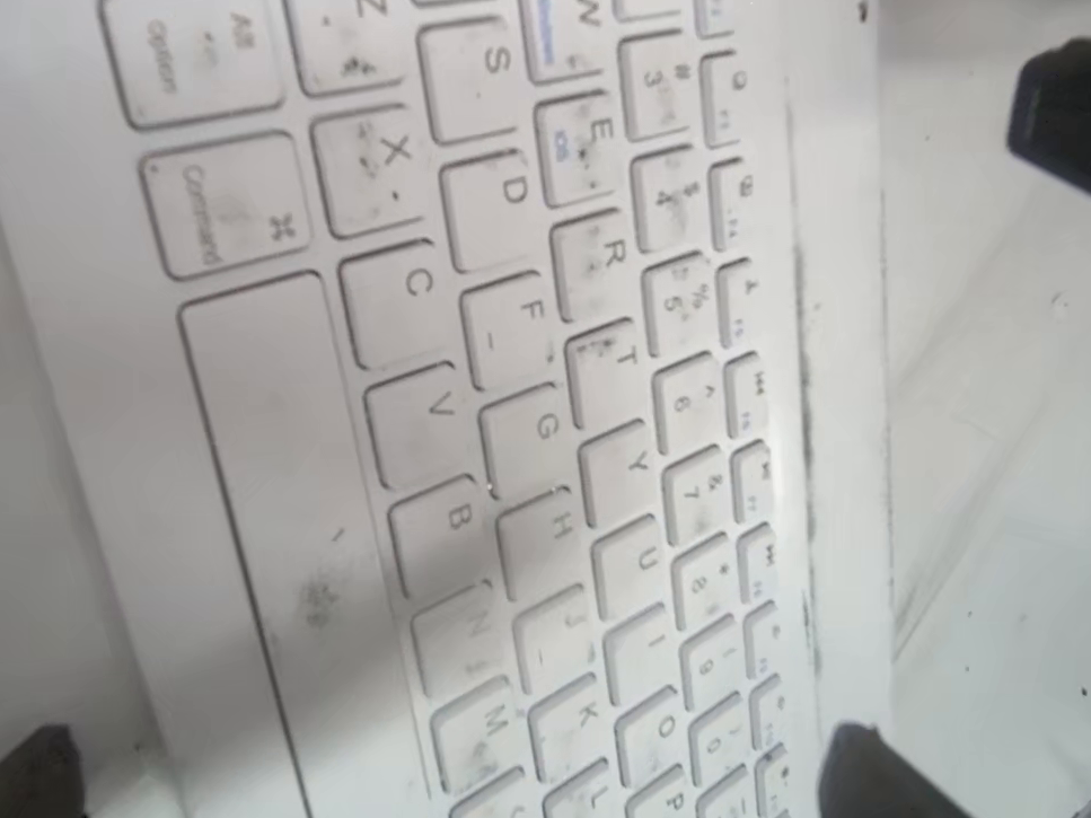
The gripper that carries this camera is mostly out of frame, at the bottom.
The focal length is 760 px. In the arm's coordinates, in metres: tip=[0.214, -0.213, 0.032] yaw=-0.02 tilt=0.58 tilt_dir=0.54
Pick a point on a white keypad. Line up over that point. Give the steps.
White keypad: pixel (493, 331)
Going straight down, the gripper lands at: (388, 683)
Gap right in the picture ~ 0.018 m
Gap up in the picture ~ 0.048 m
Picture right, in the arm's axes = (cos(yaw), sin(yaw)) = (cos(-0.02), sin(-0.02)) = (1.000, -0.020)
Picture up, in the arm's axes = (-sin(yaw), cos(yaw)) = (0.020, 1.000)
Move = gap right * picture right + gap up * picture up = 0.018 * (1.000, -0.020) + 0.048 * (0.020, 1.000) = (0.019, 0.048) m
Target = tip + move = (0.214, -0.213) + (0.019, 0.048) = (0.233, -0.165) m
Length of the move = sqrt(0.019**2 + 0.048**2) = 0.052 m
Lined up before moving (within 0.02 m)? 0.052 >= 0.02, so no
